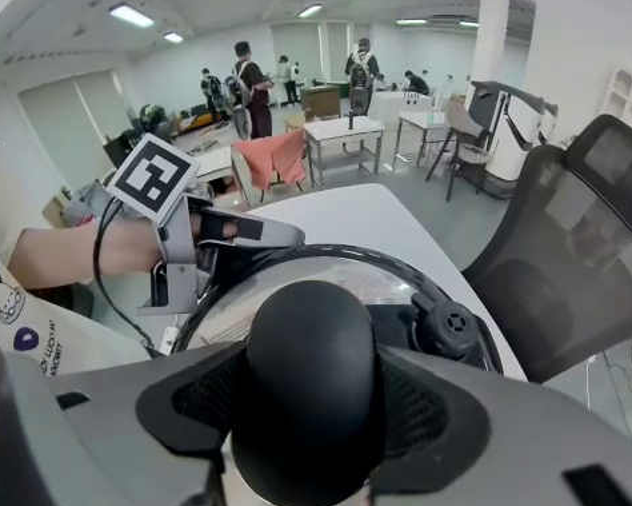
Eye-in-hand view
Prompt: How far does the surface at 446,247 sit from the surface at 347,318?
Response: Approx. 1.65 m

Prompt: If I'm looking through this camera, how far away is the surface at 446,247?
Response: Approx. 1.41 m

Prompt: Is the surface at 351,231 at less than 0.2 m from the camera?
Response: No

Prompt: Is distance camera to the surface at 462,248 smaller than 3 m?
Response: Yes

